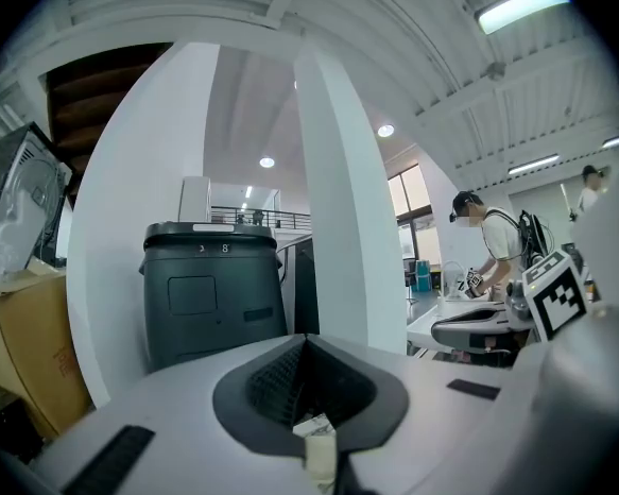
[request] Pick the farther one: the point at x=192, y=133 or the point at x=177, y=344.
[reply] point at x=192, y=133
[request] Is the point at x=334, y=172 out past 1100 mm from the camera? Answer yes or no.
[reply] No
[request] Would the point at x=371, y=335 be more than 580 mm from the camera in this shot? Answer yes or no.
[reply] No
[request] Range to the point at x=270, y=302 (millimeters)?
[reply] 591
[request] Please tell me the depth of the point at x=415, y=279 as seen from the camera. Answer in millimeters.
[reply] 3759
